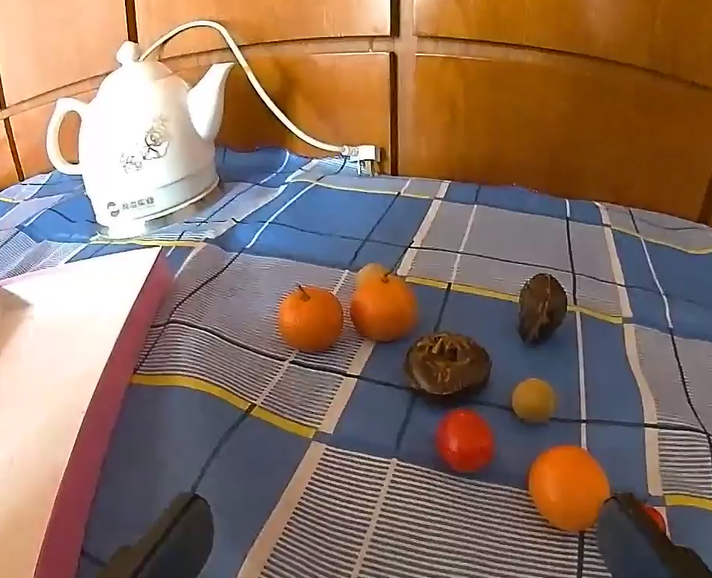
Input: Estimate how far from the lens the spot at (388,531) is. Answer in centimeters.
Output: 17.9 cm.
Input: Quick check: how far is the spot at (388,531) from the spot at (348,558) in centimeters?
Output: 2.2 cm.
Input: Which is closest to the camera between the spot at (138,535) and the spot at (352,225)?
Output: The spot at (138,535).
